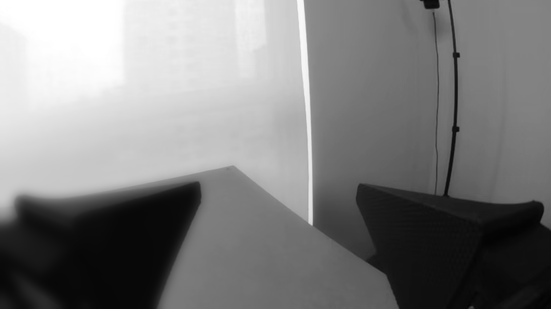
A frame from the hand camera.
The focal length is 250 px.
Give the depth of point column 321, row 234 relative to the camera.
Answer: About 32.3 centimeters.
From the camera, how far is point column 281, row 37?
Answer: About 64.2 centimeters.
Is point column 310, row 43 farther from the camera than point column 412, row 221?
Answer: Yes.
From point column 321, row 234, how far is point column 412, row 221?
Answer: About 27.2 centimeters.
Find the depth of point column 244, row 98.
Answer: About 63.1 centimeters.
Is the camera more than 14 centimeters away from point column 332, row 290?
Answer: Yes.
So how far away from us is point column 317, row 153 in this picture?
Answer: About 78.8 centimeters.
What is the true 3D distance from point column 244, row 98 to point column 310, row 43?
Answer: About 26.6 centimeters.
